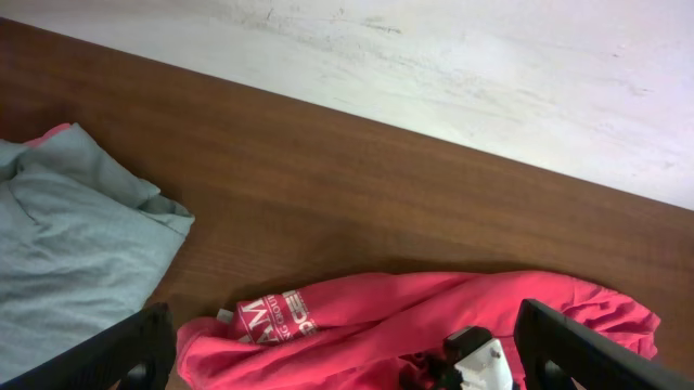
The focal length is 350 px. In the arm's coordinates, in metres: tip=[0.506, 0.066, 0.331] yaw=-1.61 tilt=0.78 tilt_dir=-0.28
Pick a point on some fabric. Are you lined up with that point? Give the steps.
Fabric: pixel (92, 229)
Where the gripper would land if lowered vertically: (279, 307)
Error right in the image ~ -0.172 m
Error up in the image ~ 0.064 m
Image right, in the arm's axes = (cos(yaw), sin(yaw)) = (cos(-1.61), sin(-1.61)) = (-0.039, -0.999)
Image up, in the arm's axes = (-sin(yaw), cos(yaw)) = (0.999, -0.039)
Move = error right * image right + error up * image up = -0.172 * (-0.039, -0.999) + 0.064 * (0.999, -0.039) = (0.071, 0.169) m
New position = tip + move = (0.506, 0.066) + (0.071, 0.169) = (0.577, 0.235) m
Length of the move = sqrt(0.071**2 + 0.169**2) = 0.183 m
Lined up (within 0.02 m)? 0.183 >= 0.02, so no
